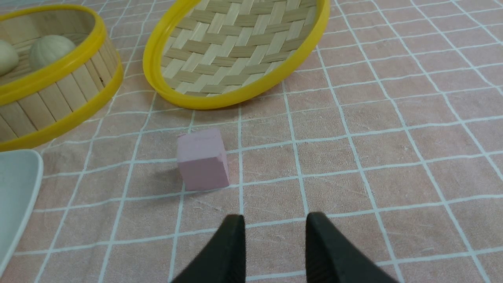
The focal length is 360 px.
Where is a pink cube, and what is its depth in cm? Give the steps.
Location: (201, 156)
Opposite edges: (196, 132), (208, 189)
Apparent size = √((208 − 196)² + (189 − 132)²) = 58 px
Real size ≈ 4.7 cm
Depth = focal length × real size / apparent size = 360 × 4.7 / 58 = 29.2 cm
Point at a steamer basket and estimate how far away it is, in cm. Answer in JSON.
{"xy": [228, 45], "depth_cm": 42.7}
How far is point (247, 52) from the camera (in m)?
0.41
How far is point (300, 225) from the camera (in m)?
0.25
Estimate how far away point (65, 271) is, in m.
0.25
